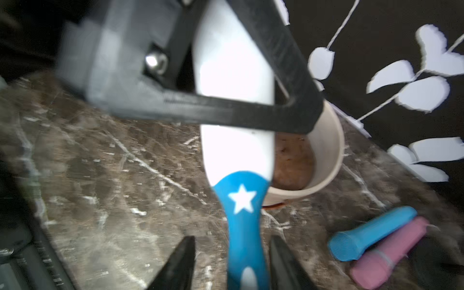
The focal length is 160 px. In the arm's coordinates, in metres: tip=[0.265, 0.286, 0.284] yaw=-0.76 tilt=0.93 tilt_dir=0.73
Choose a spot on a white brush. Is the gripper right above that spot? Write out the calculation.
White brush: pixel (233, 83)
Where the gripper would land: (230, 241)
Offset right in the image ≈ -0.005 m
Offset up in the image ≈ 0.056 m
Image right, in the arm's axes = (cos(yaw), sin(yaw)) = (cos(-0.76), sin(-0.76)) = (0.725, -0.689)
Image up, in the arm's axes = (-sin(yaw), cos(yaw)) = (0.689, 0.725)
Move = offset right × image right + offset up × image up = -0.005 × (0.725, -0.689) + 0.056 × (0.689, 0.725) = (0.035, 0.044) m
Target = tip + move = (0.265, 0.286) + (0.035, 0.044) = (0.300, 0.330) m
Length of the move = √(0.035² + 0.044²) = 0.056 m
Lined up (within 0.02 m)? 0.056 ≥ 0.02, so no
